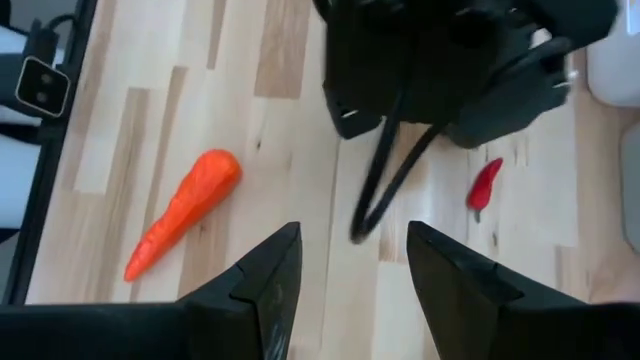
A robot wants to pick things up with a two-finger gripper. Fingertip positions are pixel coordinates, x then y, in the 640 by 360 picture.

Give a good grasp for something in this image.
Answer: [[166, 202], [202, 235]]

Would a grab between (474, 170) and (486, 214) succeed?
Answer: No

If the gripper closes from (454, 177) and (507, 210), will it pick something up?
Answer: Yes

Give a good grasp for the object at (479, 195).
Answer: [[460, 180], [502, 201]]

